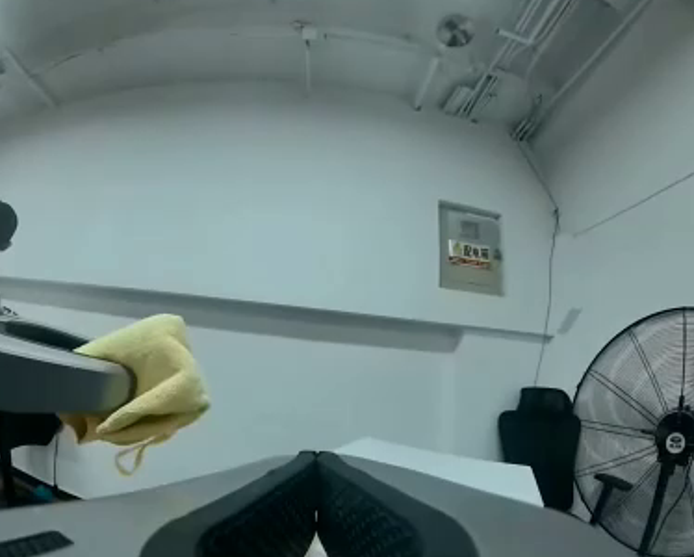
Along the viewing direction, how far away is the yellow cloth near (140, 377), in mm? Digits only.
125
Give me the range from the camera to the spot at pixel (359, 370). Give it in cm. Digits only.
149.5
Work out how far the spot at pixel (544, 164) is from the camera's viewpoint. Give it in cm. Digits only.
188.8
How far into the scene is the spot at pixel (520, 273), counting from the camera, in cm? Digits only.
166.7
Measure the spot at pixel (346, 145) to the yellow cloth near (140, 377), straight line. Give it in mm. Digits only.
1803
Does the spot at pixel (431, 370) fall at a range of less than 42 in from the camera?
no
